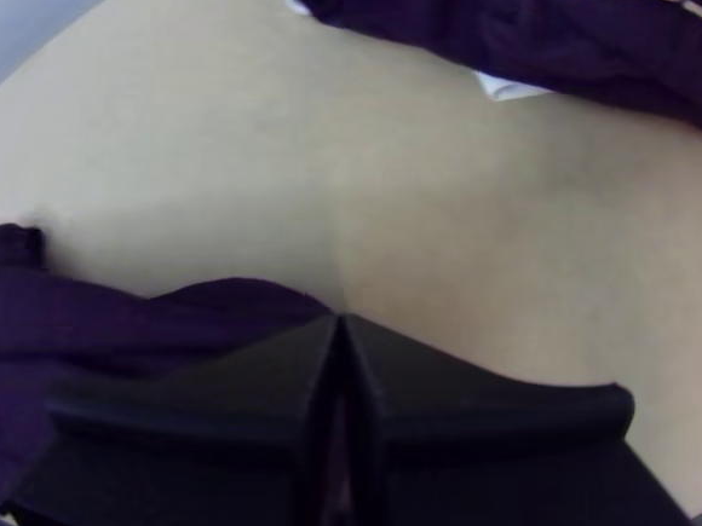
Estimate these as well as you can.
Prompt: How much distance lies between the spot at (306, 206) and the cloth at pixel (65, 322), point to point in inches? Roughly is fine.
Response: About 6 inches.

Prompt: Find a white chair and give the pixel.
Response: Not found.

